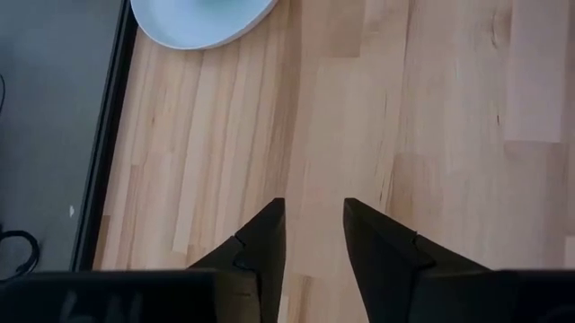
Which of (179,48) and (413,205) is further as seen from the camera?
(179,48)

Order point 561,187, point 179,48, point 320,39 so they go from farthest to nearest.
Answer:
1. point 179,48
2. point 320,39
3. point 561,187

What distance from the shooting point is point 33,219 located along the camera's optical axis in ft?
5.44

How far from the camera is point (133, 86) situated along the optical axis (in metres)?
0.43

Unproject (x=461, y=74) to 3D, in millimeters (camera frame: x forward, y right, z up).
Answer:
(284, 169, 88)

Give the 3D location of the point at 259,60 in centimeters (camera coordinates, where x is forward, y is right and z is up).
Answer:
(36.3, -3.8, 13.0)

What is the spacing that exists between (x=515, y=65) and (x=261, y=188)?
0.922 ft

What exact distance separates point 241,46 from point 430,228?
1.008 feet

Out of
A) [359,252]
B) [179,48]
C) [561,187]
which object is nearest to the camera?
[359,252]

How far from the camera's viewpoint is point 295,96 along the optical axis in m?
0.34

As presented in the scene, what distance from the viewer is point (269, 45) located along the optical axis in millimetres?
360

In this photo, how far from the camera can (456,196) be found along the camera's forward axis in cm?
27.2

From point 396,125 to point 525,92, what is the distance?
0.376ft

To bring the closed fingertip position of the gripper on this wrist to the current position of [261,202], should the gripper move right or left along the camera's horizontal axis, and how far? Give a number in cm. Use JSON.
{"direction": "left", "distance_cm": 4.2}

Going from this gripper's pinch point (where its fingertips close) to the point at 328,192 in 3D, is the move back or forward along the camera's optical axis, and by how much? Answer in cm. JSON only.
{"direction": "forward", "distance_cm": 20.4}

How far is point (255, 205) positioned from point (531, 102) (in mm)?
290

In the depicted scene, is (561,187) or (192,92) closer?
(561,187)

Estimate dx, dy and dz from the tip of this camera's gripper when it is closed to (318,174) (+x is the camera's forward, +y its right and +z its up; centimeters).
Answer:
(21.0, 2.1, 0.8)

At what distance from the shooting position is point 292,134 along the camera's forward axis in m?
0.34

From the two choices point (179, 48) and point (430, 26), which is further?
point (179, 48)

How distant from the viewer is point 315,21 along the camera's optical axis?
13.54 inches

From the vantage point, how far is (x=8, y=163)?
5.839 ft

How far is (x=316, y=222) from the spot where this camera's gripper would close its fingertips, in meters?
0.21

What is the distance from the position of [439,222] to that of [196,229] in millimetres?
274

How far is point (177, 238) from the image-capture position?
0.37 metres

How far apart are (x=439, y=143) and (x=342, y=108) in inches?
4.10

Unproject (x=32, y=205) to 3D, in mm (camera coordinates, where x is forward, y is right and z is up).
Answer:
(1676, -1497, -237)
